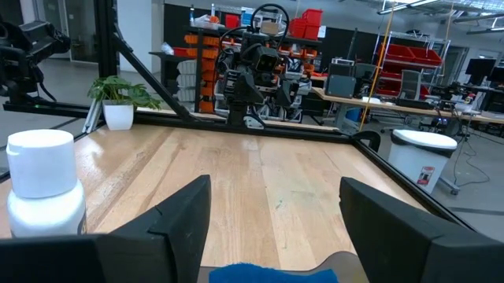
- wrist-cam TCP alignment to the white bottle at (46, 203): left by 4.5 in; down by 0.7 in
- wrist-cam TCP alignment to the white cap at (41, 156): left by 4.3 in; up by 0.4 in
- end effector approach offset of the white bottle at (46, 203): 0.5 in
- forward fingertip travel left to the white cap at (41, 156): 0.5 in
